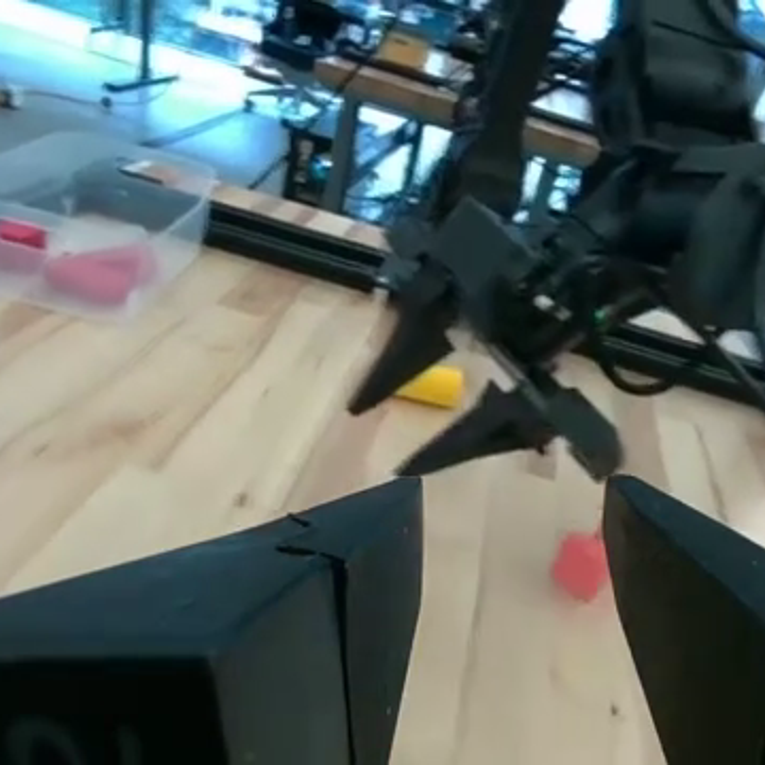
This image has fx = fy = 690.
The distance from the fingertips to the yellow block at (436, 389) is 42 cm.
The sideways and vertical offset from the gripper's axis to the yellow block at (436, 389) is 2 cm left and 13 cm down.
